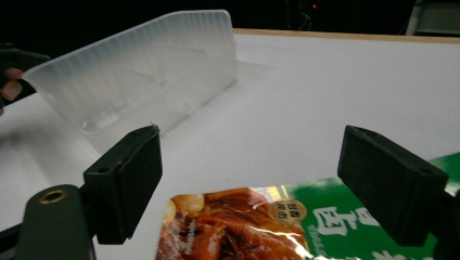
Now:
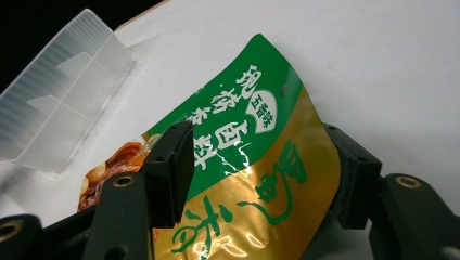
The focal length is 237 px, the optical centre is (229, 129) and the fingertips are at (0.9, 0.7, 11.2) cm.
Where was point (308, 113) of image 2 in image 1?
out of view
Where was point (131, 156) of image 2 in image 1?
[252, 211]
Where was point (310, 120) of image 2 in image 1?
out of view
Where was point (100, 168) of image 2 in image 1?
[195, 199]
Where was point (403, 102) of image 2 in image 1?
out of view
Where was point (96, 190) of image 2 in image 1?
[189, 230]
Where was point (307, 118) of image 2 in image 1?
out of view
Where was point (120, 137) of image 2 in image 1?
[221, 167]
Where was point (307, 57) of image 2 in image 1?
out of view
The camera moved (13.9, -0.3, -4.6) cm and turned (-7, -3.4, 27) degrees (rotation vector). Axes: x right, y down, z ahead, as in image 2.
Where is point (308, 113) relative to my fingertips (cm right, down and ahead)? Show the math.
Match in image 1: out of view, so can't triangulate
Depth by eye ≈ 10.1 cm
Right of the camera = (x − centre x) × depth ÷ focal length = (308 − 229) × 10.1 ÷ 237 = 3.4 cm
Down from the camera = (y − centre y) × depth ÷ focal length = (113 − 129) × 10.1 ÷ 237 = -0.7 cm
Offset = (right, down, depth) − fingertips = (3.4, -0.7, 10.1) − (0.9, 0.7, 11.2) = (2.5, -1.4, -1.1) cm
Between the fingers? maybe
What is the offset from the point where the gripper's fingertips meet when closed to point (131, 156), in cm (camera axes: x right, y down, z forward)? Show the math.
Match in image 1: (252, 211)
Lens distortion: small
Corrected for the turn = (252, 211) rotated by (7, 3.4, -27) degrees = (293, 160)
Parallax in x = 293 − 131 = 162 px
Pixels from centre = 293 − 229 = 64 px
Depth = (focal length × move right − pixels from centre × move ahead) ÷ parallax = (237 × 13.9 − 64 × (-4.6)) ÷ 162 = (3294.3 − (-294.4)) ÷ 162 = 3588.7 ÷ 162 = 22.2 cm
Right of the camera = (x − centre x) × depth ÷ focal length = (131 − 229) × 22.2 ÷ 237 = -9.2 cm
Down from the camera = (y − centre y) × depth ÷ focal length = (156 − 129) × 22.2 ÷ 237 = 2.5 cm
Offset = (right, down, depth) − fingertips = (-9.2, 2.5, 22.2) − (0.9, 0.7, 11.2) = (-10.1, 1.8, 11.0) cm
Between the fingers? no
